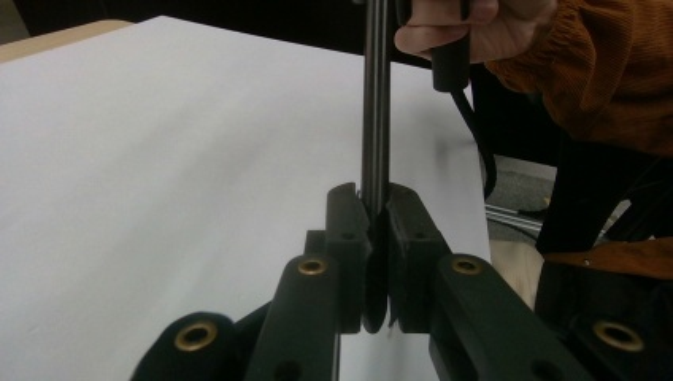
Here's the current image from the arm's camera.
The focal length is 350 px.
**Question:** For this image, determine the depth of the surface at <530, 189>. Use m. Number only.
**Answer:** 1.482

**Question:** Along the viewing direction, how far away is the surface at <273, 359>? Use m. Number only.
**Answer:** 0.049

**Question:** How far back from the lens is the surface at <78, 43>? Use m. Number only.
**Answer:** 0.424

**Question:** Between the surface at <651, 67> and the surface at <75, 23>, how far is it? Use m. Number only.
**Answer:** 1.512

